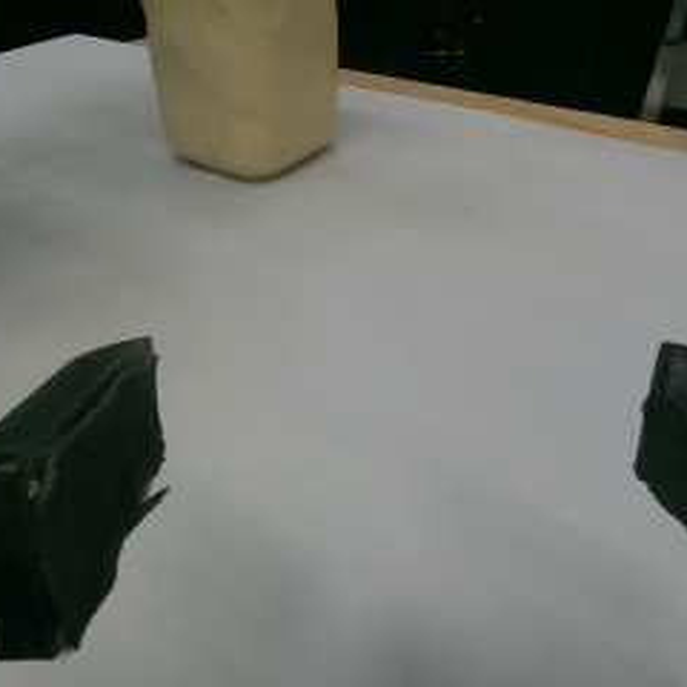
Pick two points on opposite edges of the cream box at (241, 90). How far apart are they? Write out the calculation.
Physical span ≈ 9.9 cm
Edge pixels: (156, 90), (336, 90)
Apparent span = 336 − 156 = 180 px
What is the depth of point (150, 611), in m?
0.156
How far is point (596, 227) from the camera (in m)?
0.301
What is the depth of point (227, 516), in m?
0.177
